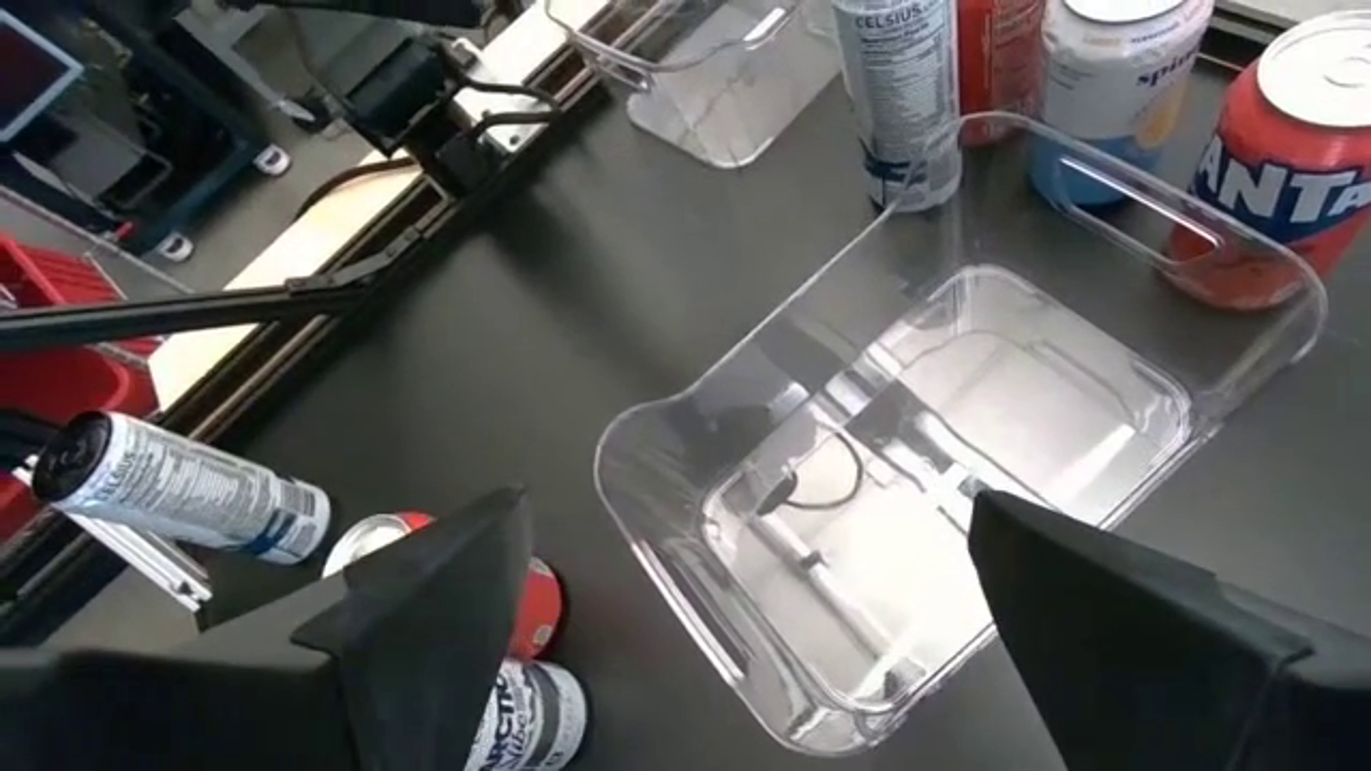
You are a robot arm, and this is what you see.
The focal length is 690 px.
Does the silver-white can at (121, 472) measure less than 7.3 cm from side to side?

yes

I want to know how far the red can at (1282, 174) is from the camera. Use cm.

26.0 cm

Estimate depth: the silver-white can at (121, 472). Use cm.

37.5 cm

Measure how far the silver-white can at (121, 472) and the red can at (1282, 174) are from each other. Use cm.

56.2 cm

